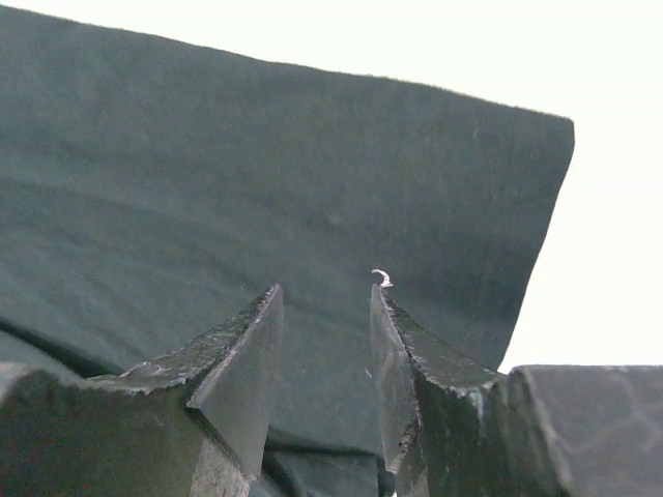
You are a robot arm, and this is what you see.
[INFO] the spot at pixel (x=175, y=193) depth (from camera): 0.207 meters
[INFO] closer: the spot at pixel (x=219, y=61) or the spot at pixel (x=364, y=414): the spot at pixel (x=219, y=61)
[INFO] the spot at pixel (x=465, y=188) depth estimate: 0.178 meters
